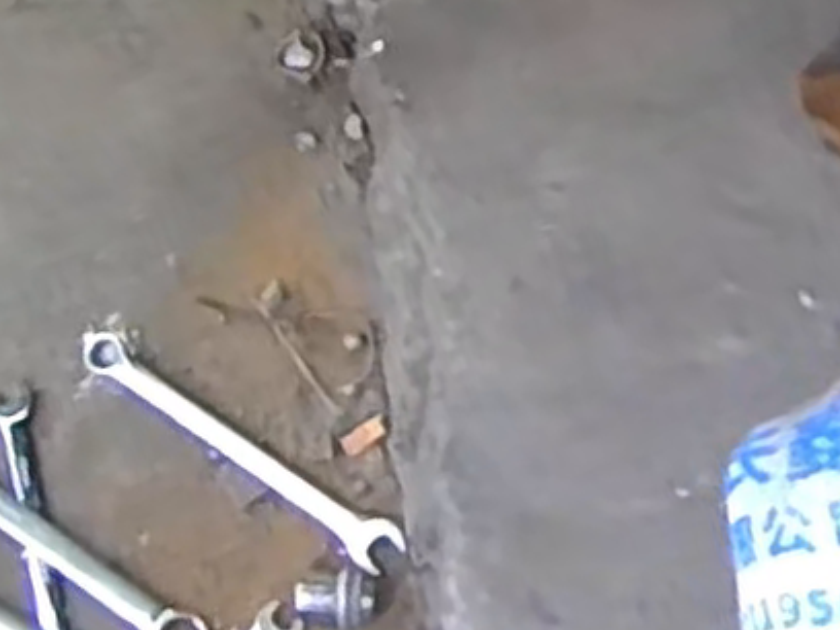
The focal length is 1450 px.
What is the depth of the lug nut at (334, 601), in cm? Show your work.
Endpoints: (291, 598), (377, 598)
Actual size ≈ 3.8 cm
Apparent size = 377 - 291 = 86 px
Distance from the camera = focal length × actual size / apparent size = 1450 × 3.8 / 86 = 64.1 cm
